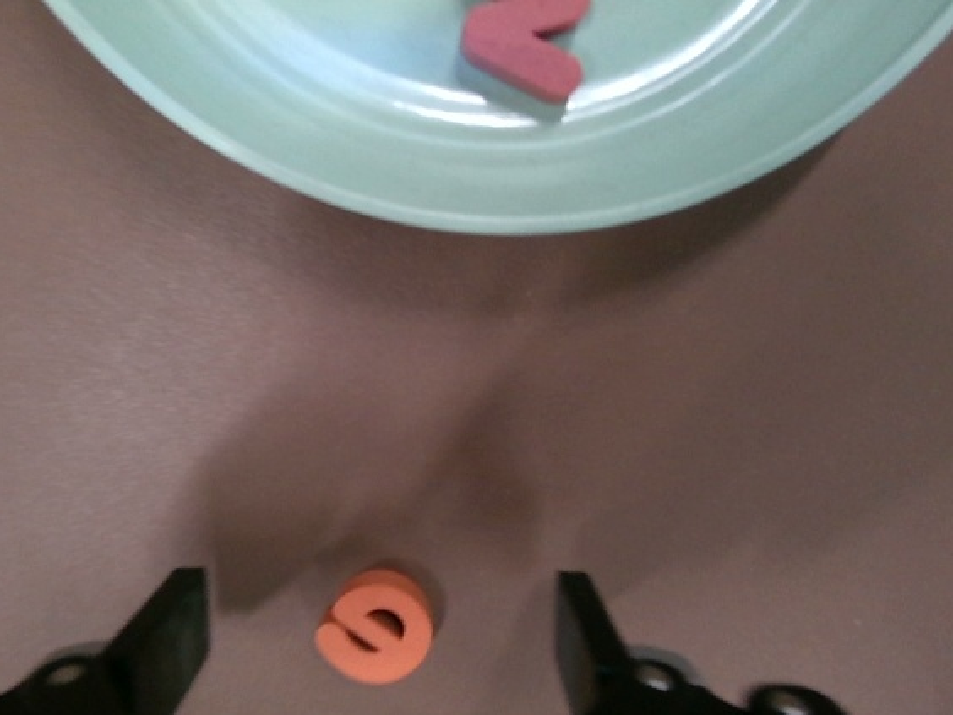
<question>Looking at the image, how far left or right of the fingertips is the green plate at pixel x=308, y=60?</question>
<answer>13 millimeters to the left</answer>
